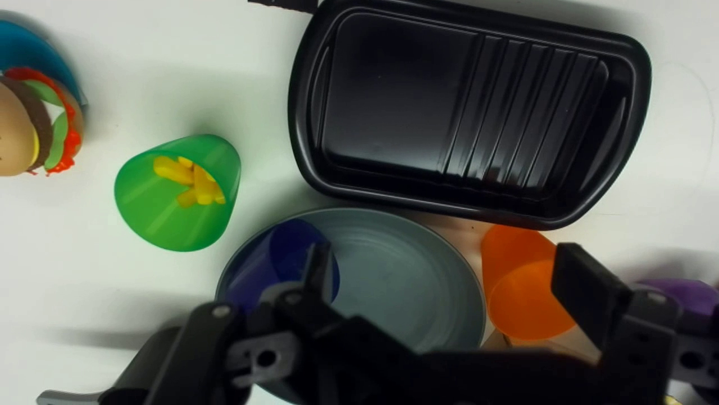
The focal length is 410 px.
> Find the distance between the spot at pixel (280, 262) and the camera. Give it in mm.
~319 mm.
> Point to the toy burger. Answer 'absent' if you can't see it.
(33, 124)
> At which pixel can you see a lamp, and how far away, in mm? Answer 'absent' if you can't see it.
absent
> Does this frame include the cup?
Yes.
> Range to the spot at pixel (76, 87)? Give it in mm.
~320 mm.
